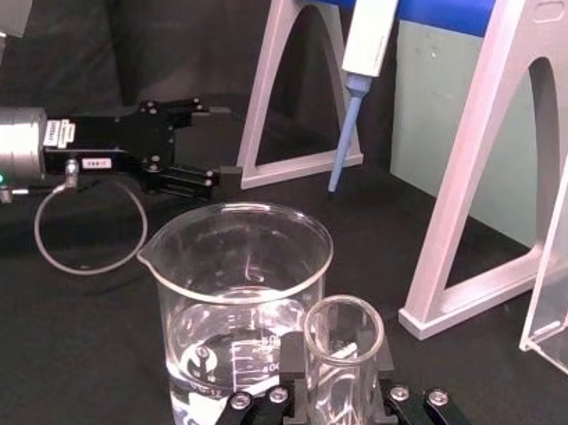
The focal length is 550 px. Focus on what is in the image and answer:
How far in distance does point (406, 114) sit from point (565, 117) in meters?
0.660

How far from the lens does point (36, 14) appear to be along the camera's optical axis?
0.730 meters

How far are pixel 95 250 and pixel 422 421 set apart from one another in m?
0.412

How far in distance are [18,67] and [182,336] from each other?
643 millimetres

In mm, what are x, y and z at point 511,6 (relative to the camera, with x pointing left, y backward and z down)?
(-134, -311, -122)

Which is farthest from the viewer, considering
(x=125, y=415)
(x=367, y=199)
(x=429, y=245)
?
(x=367, y=199)

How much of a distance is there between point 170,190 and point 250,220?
0.128 m

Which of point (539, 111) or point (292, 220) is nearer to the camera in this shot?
point (292, 220)

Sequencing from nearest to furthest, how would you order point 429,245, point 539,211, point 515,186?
1. point 429,245
2. point 539,211
3. point 515,186

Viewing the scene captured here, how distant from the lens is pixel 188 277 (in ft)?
1.012

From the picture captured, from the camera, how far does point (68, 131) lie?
0.418 meters

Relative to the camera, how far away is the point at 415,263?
1.628 feet

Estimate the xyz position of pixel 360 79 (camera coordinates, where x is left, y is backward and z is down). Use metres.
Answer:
(-0.059, -0.415, -0.102)

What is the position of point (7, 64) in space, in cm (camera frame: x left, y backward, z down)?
(38.4, -74.8, -20.6)

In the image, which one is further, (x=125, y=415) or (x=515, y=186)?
(x=515, y=186)

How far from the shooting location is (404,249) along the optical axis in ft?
1.686

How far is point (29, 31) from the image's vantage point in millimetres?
738

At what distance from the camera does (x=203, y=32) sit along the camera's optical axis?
2.861 ft

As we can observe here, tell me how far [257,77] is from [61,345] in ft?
1.076

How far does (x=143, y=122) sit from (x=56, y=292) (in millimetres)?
152

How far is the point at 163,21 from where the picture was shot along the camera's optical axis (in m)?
0.835

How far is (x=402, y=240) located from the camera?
0.525 meters

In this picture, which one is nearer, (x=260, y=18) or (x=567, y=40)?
(x=567, y=40)
